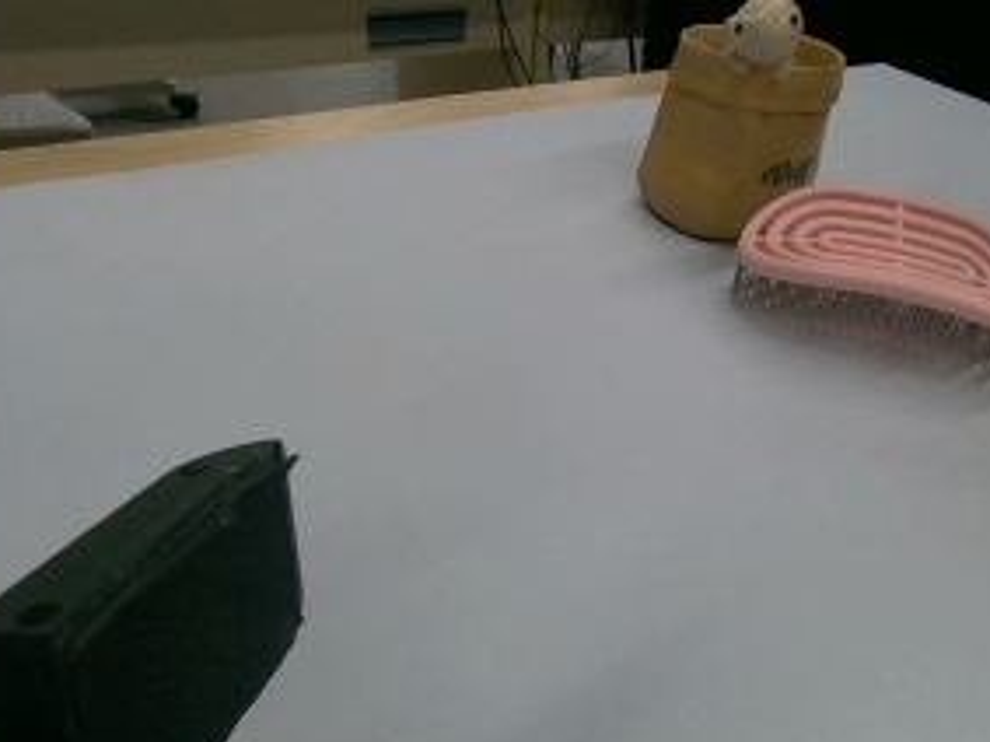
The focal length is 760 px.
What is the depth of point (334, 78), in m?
2.11
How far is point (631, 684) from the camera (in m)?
0.17
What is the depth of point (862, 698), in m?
0.18
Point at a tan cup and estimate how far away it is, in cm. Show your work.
Pixel: (736, 134)
Endpoints: (661, 93), (821, 144)
Apparent size = √((821 − 661)² + (144 − 93)²) = 168 px
Actual size ≈ 7.5 cm
Depth = focal length × actual size ÷ apparent size = 760 × 7.5 ÷ 168 = 33.9 cm
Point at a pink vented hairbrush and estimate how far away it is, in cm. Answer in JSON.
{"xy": [890, 264], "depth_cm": 29.3}
